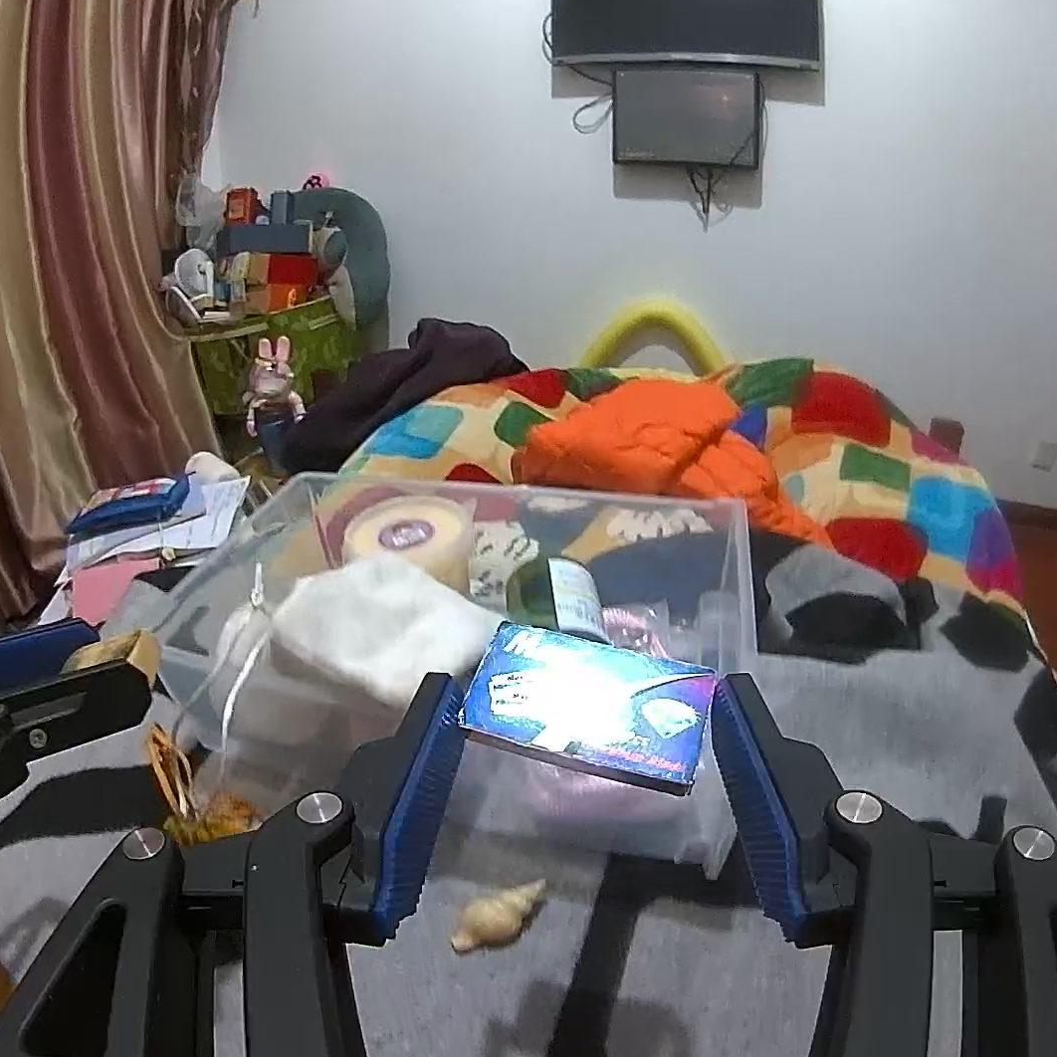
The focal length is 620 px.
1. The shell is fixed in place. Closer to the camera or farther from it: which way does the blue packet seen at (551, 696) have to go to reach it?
farther
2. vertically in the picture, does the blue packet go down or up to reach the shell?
down
